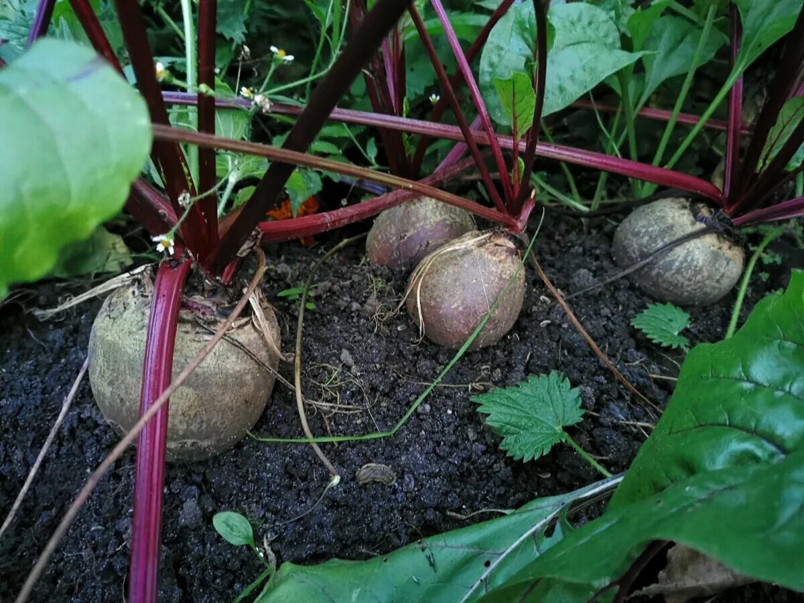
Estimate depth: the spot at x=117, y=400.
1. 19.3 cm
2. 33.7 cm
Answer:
2
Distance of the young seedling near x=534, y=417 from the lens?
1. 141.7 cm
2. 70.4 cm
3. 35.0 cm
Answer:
3
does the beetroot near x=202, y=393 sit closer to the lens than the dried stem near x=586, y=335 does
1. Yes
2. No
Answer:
1
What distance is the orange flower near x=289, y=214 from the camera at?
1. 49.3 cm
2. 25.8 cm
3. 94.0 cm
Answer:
1
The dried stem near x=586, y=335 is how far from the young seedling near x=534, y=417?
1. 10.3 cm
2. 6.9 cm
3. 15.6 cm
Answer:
2
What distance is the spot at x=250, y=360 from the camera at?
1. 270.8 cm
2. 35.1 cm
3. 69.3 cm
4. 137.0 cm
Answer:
2
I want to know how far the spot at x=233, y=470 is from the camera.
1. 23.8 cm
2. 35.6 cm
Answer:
2
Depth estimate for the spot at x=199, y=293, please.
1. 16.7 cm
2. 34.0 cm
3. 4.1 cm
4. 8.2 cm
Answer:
2
